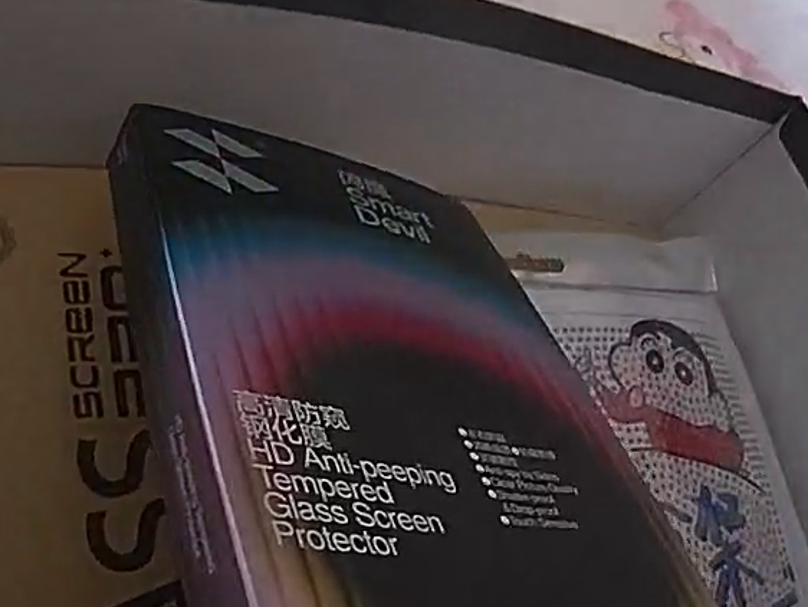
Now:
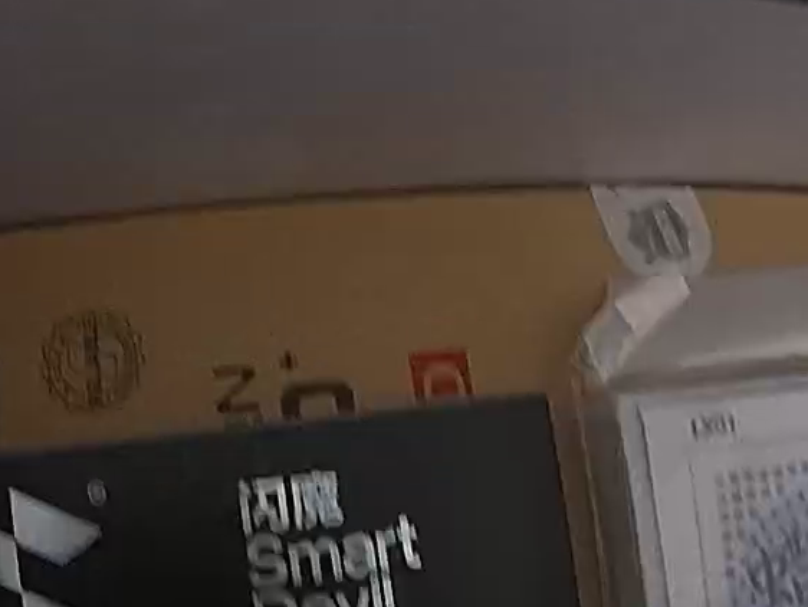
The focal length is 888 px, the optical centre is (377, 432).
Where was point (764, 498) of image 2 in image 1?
hidden
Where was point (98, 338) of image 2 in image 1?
out of view
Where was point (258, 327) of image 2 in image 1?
[83, 236]
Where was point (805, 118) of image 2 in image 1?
[418, 117]
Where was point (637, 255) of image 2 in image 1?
hidden
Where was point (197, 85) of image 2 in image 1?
[72, 65]
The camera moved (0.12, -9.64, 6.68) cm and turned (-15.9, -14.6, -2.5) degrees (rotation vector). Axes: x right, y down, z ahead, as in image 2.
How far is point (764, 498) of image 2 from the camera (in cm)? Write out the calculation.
Match in image 1: hidden, so can't triangulate
Depth ≈ 14.3 cm
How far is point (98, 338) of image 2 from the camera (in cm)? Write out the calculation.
Match in image 1: out of view, so can't triangulate
Depth ≈ 13.6 cm
